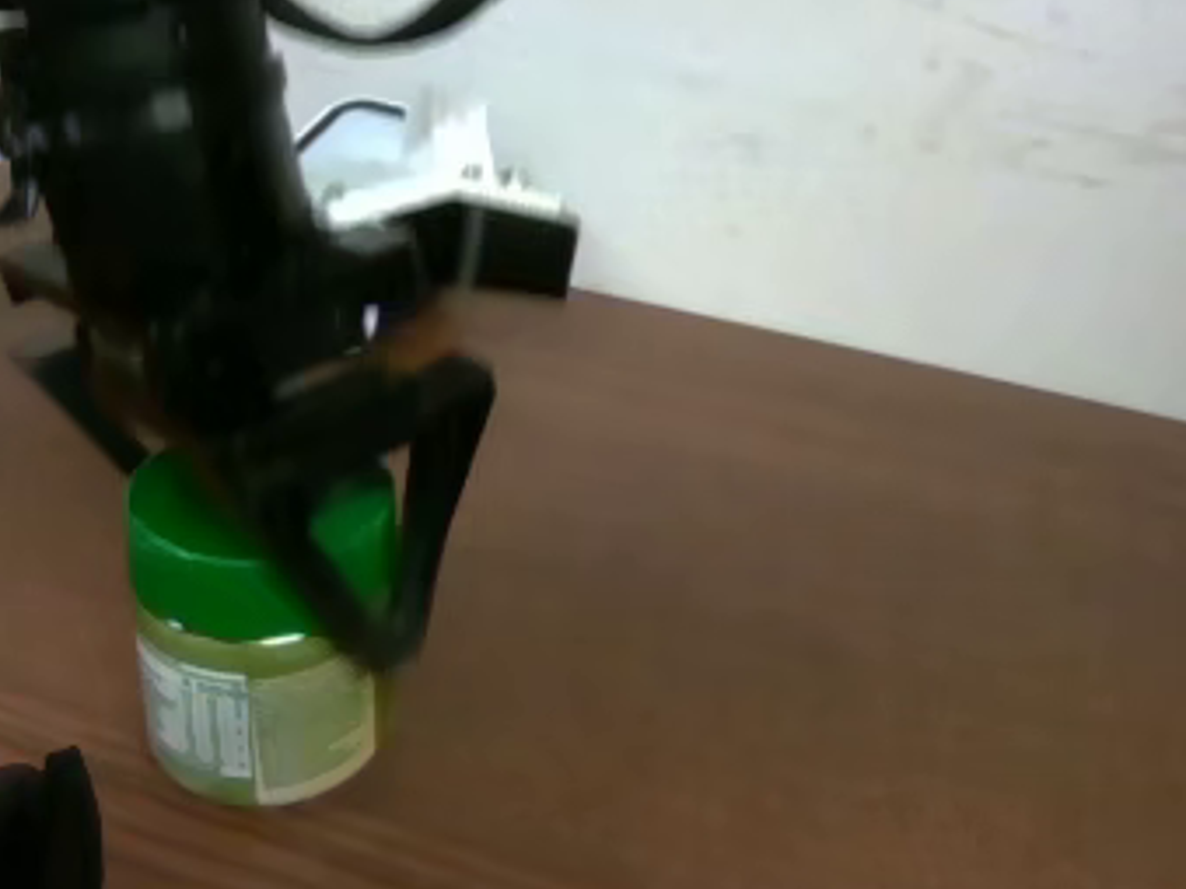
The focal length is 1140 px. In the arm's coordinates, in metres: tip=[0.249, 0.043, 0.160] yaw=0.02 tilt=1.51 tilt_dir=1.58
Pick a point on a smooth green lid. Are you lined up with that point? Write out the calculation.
Smooth green lid: pixel (208, 582)
Where the gripper would land if it went straight down: below the picture
Error right in the picture ~ -0.088 m
Error up in the picture ~ 0.146 m
Picture right, in the arm's axes = (cos(yaw), sin(yaw)) = (cos(0.02), sin(0.02)) = (1.000, 0.020)
Picture up, in the arm's axes = (-sin(yaw), cos(yaw)) = (-0.020, 1.000)
Move = error right * picture right + error up * picture up = -0.088 * (1.000, 0.020) + 0.146 * (-0.020, 1.000) = (-0.091, 0.144) m
New position = tip + move = (0.249, 0.043) + (-0.091, 0.144) = (0.158, 0.187) m
Length of the move = sqrt((-0.091)**2 + 0.144**2) = 0.170 m
Lined up (within 0.02 m)? 0.170 >= 0.02, so no
